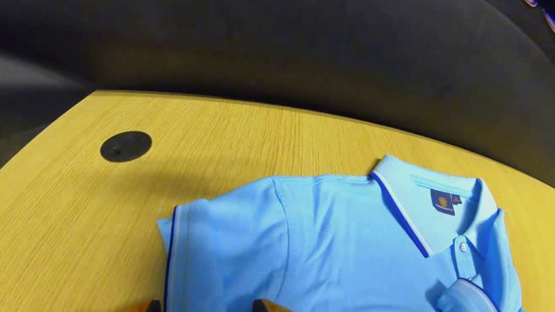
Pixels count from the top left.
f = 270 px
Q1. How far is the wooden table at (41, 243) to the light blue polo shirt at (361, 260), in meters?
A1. 0.227 m

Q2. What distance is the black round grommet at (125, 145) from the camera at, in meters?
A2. 0.217 m

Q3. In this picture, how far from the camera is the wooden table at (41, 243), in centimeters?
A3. 12.2 cm

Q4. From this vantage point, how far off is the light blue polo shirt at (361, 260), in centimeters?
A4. 16.5 cm

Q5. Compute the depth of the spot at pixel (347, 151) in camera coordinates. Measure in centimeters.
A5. 26.4 cm

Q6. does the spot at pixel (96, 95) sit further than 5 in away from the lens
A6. yes

